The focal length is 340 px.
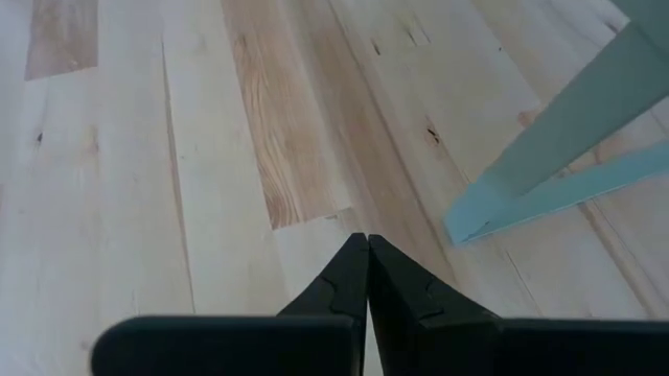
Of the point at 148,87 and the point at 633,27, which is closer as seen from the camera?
the point at 633,27

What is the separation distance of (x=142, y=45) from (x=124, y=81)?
0.03 meters

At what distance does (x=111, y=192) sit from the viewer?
0.18 meters

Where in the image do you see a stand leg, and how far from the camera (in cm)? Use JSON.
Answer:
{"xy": [564, 116], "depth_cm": 8.1}

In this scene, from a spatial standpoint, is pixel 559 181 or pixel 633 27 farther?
pixel 559 181

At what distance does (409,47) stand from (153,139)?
0.562 feet

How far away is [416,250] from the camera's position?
0.17 meters

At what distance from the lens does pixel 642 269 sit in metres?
0.16

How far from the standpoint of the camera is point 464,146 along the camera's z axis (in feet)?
0.64

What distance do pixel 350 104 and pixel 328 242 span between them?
8.7 centimetres

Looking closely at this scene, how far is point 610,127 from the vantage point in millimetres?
71

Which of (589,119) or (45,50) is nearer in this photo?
(589,119)

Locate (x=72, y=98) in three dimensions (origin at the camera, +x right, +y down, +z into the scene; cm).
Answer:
(-16.5, -5.8, 21.2)

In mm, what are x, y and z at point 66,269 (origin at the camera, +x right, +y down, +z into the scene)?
(-132, 39, 165)

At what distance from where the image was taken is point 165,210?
17.9 cm

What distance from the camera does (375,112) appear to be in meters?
0.20

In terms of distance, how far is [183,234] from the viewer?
0.17m

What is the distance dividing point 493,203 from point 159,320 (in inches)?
4.68
